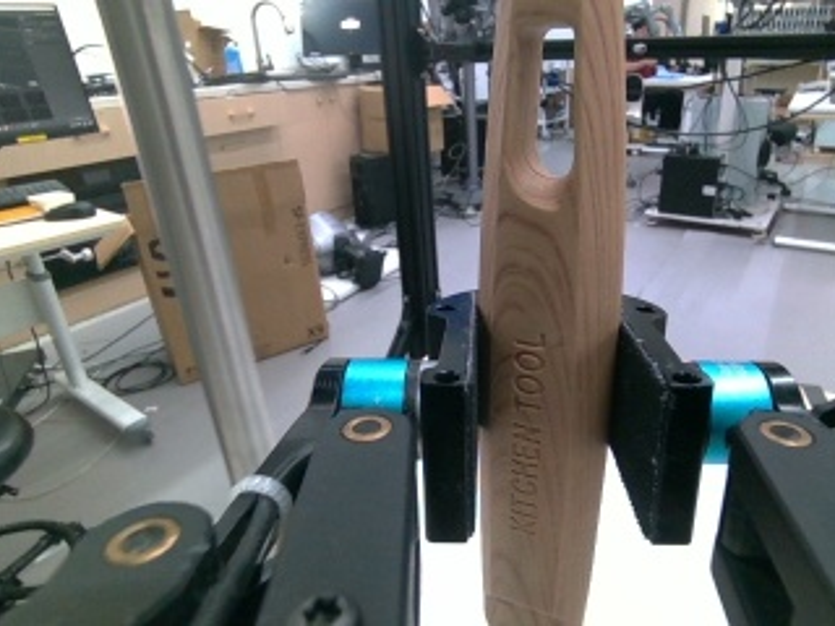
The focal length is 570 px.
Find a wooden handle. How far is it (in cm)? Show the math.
Location: (551, 217)
Opposite edges: (480, 310), (618, 313)
Size in the image = √((618 − 480)² + (313 − 310)²) = 138 px
True size ≈ 2.2 cm
Distance from the camera = focal length × true size ÷ size in the image = 570 × 2.2 ÷ 138 = 9.1 cm
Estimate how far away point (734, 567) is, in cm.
7.3
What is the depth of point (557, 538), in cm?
9.8
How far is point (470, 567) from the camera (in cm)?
43.5
